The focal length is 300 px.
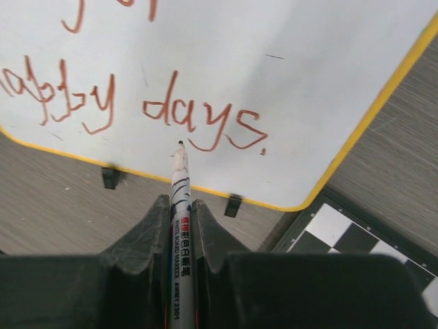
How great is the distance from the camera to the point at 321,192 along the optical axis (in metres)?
0.329

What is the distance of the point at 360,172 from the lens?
0.341m

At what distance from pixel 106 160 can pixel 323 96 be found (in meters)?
0.228

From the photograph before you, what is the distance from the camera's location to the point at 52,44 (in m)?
0.206

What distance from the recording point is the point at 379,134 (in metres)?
0.336

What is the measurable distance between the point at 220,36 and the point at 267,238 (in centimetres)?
24.6

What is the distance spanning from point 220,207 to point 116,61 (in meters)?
0.203

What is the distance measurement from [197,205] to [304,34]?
113 mm

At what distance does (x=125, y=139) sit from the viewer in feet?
0.916

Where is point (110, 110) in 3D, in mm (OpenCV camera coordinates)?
(-94, -47, 250)

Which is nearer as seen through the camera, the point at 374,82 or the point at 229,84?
the point at 374,82

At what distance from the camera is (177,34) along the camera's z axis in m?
0.182

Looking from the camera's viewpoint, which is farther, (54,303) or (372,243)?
(372,243)

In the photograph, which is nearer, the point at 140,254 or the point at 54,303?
the point at 54,303

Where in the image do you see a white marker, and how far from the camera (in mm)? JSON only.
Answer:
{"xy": [181, 199], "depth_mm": 137}

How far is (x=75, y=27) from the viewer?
191 mm

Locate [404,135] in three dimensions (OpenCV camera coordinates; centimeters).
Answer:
(19.6, -3.1, 33.5)

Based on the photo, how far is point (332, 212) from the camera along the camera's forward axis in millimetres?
331
